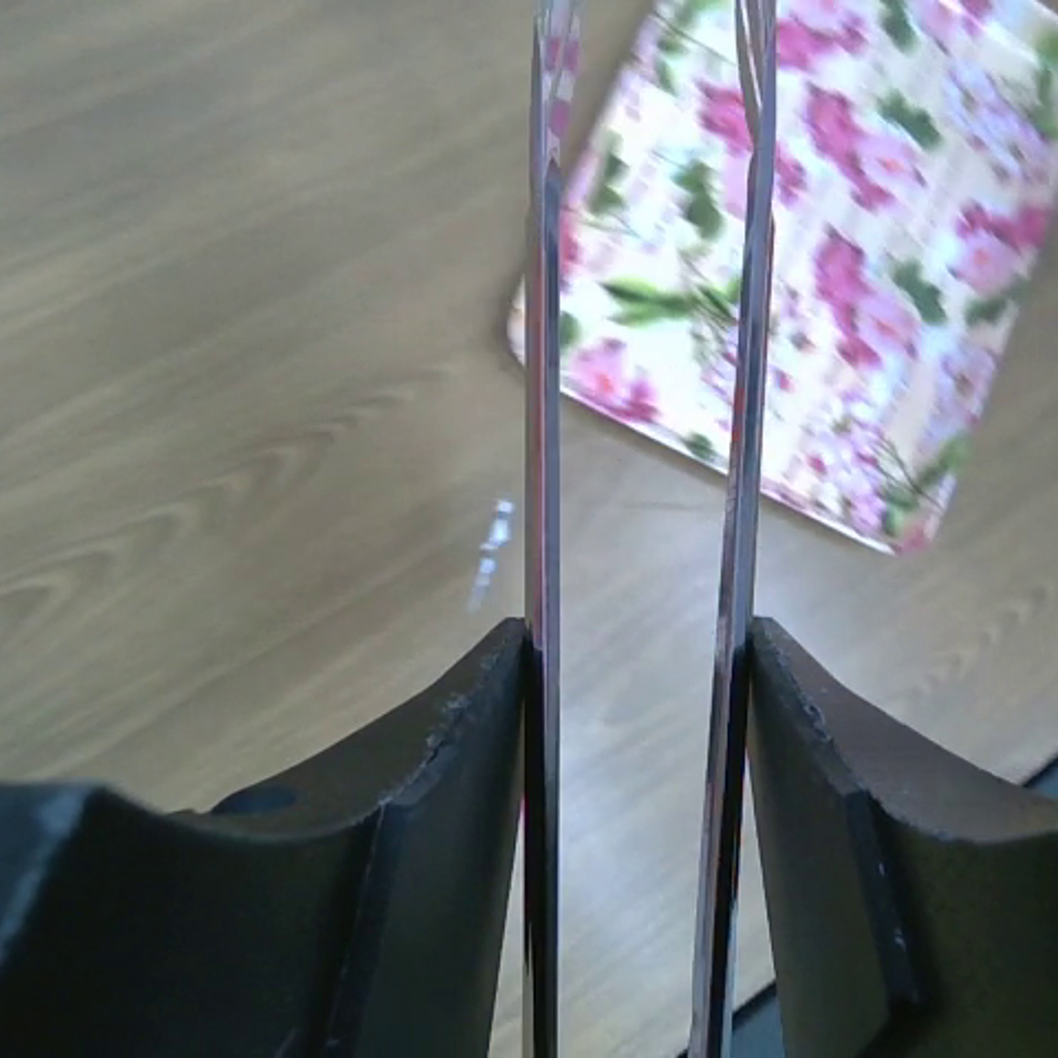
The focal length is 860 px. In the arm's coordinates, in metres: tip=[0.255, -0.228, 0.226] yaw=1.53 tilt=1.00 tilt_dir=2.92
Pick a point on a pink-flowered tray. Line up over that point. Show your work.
Pink-flowered tray: pixel (931, 115)
Where the gripper would land: (501, 628)
Offset right in the picture ≈ 0.208 m
Offset up in the picture ≈ 0.252 m
Picture right, in the arm's axes = (cos(yaw), sin(yaw)) = (cos(1.53), sin(1.53)) = (0.041, 0.999)
Picture up, in the arm's axes = (-sin(yaw), cos(yaw)) = (-0.999, 0.041)
Move = offset right × picture right + offset up × picture up = 0.208 × (0.041, 0.999) + 0.252 × (-0.999, 0.041) = (-0.243, 0.218) m
Target = tip + move = (0.255, -0.228) + (-0.243, 0.218) = (0.012, -0.010) m
Distance to move = √((-0.243)² + 0.218²) = 0.326 m
Lined up to begin with (within 0.02 m)? 0.326 ≥ 0.02, so no
